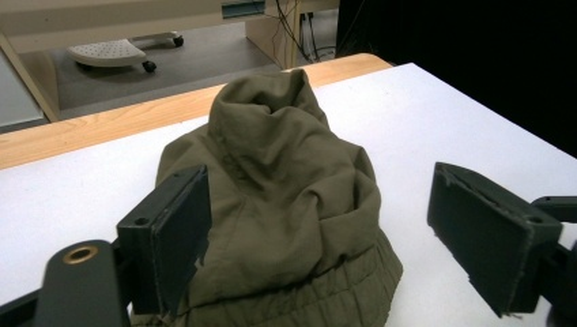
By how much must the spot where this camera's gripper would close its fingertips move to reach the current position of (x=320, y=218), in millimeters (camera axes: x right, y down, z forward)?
(4, 17, 17)

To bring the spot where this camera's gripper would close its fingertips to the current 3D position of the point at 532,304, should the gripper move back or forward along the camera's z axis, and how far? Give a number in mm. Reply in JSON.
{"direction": "back", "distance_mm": 46}

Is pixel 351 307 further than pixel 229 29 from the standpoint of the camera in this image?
No

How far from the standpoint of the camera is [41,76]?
1256mm

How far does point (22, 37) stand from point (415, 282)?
55.97 inches

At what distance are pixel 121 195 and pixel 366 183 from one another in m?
0.234

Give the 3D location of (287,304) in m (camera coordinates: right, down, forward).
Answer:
(0.000, 0.056, 0.117)

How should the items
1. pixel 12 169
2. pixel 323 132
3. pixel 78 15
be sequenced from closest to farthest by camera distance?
pixel 323 132, pixel 12 169, pixel 78 15

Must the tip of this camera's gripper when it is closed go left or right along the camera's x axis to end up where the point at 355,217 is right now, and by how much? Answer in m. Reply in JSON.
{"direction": "right", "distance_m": 0.020}

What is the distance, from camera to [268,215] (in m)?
0.158

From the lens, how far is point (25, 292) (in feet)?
0.699

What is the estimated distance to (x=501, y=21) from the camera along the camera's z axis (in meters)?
1.013

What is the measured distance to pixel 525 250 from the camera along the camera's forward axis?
0.207 ft

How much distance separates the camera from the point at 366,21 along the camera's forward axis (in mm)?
1304

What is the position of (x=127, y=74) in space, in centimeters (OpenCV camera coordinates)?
(-88.6, -49.0, 160.9)

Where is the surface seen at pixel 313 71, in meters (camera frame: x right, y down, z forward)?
(0.043, -0.161, 0.515)

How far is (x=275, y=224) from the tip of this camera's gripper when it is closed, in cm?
4.5

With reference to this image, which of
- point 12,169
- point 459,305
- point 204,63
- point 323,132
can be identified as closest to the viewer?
point 323,132

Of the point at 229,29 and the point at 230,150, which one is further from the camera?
the point at 229,29

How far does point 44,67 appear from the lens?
137.4cm

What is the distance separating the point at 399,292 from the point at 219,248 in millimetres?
169

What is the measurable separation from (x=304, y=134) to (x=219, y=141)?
5.5cm

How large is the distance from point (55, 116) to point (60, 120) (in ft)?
0.194

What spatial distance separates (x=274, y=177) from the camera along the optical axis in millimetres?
172

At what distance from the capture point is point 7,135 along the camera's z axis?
354 millimetres

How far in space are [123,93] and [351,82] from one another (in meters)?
1.403

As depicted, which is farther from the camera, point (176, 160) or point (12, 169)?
point (12, 169)
